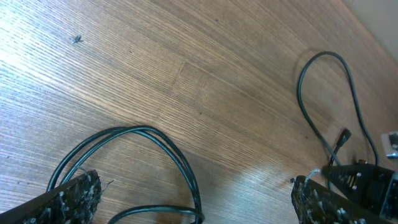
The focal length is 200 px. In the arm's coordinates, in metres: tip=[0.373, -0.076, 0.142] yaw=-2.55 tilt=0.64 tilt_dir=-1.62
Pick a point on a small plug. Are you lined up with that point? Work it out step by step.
Small plug: at (344, 137)
Spot straight below the gripper: (144, 145)
Offset right in the image ≈ 0.382 m
Offset up in the image ≈ 0.001 m
Image right, in the arm's axes = (cos(yaw), sin(yaw)) = (cos(-2.55), sin(-2.55)) = (-0.830, -0.558)
Image up, in the arm's axes = (-sin(yaw), cos(yaw)) = (0.558, -0.830)
Move = offset right · image right + offset up · image up = 0.382 · (-0.830, -0.558) + 0.001 · (0.558, -0.830) = (-0.317, -0.214) m
Target = tip + move = (0.373, -0.076) + (-0.317, -0.214) = (0.056, -0.290) m
Distance to move = √((-0.317)² + (-0.214)²) = 0.382 m
Lined up (within 0.02 m)? 0.382 ≥ 0.02, so no
